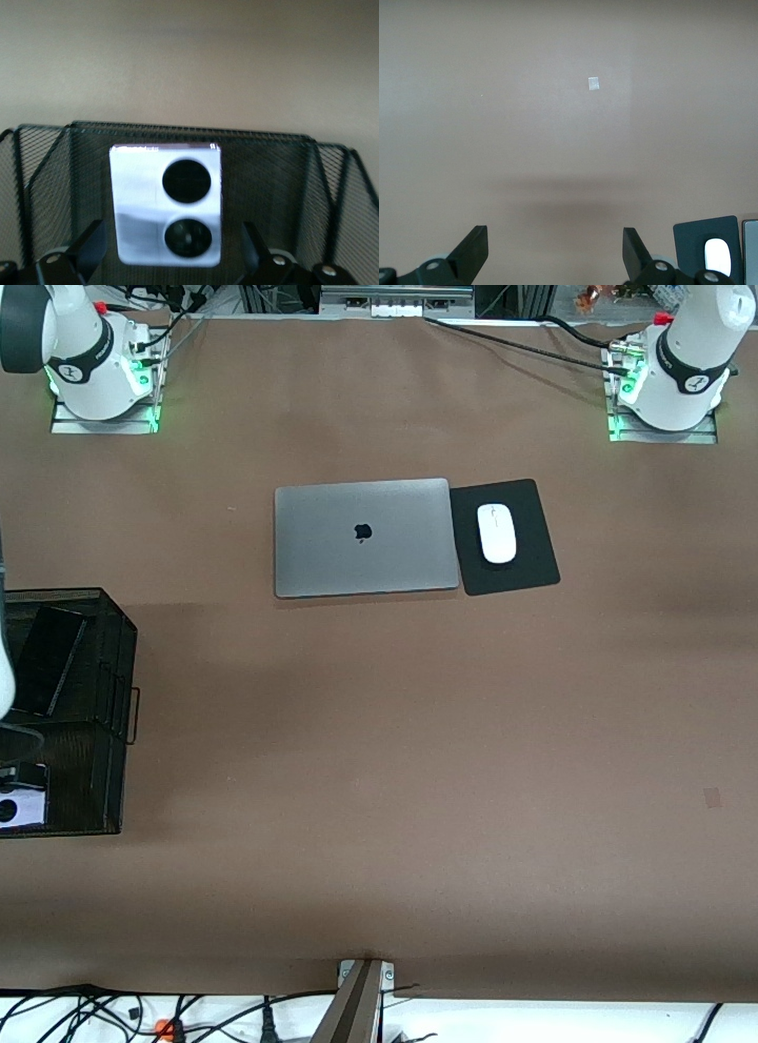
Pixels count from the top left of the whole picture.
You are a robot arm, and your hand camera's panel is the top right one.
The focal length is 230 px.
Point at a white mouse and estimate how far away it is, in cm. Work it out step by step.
Location: (718, 256)
Endpoints: (704, 257), (730, 257)
Size in the image = 730 - 704 = 26 px
Real size ≈ 6.1 cm
Distance = focal length · real size / size in the image = 230 · 6.1 / 26 = 54.0 cm
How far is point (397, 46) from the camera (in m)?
0.56
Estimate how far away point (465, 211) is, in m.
0.59
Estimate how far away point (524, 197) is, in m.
0.59
